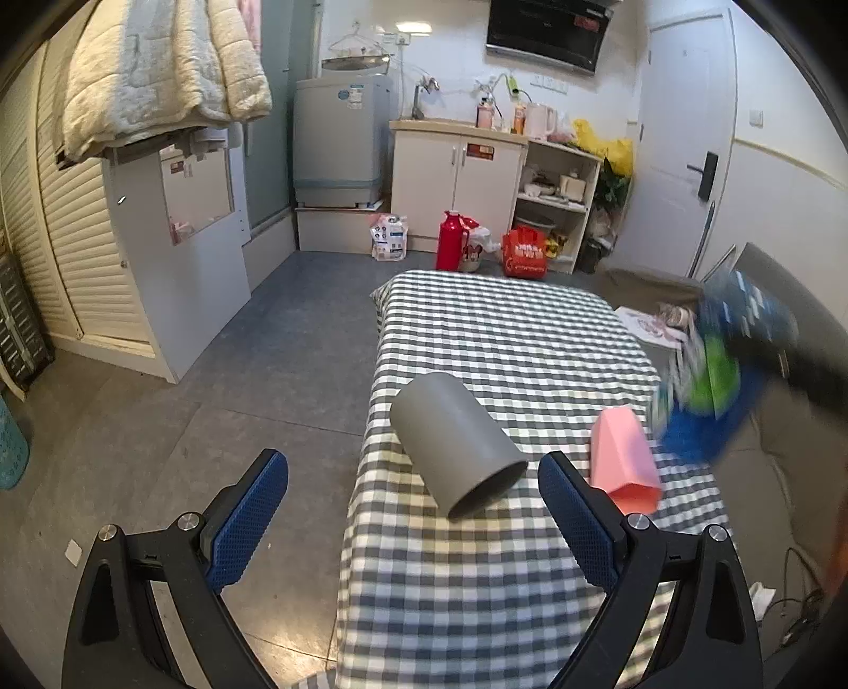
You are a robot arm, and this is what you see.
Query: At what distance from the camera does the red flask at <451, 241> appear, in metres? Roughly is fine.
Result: 1.51 m
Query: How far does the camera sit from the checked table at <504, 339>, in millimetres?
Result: 413 mm
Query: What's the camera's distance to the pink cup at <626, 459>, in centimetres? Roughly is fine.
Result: 21 cm
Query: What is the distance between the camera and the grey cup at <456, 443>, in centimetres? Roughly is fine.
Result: 21 cm
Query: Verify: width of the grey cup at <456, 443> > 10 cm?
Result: Nope
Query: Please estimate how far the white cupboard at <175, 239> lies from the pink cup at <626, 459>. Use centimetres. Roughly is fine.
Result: 125 cm
